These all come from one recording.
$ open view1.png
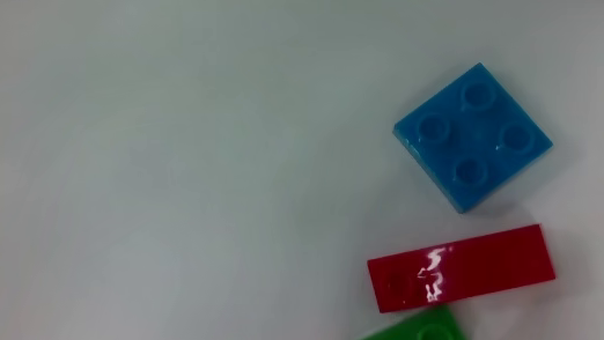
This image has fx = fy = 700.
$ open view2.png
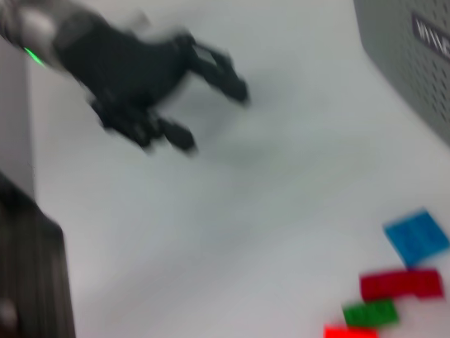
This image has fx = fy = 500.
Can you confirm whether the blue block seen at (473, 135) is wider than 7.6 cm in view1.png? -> No
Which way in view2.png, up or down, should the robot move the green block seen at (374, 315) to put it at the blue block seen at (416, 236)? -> Up
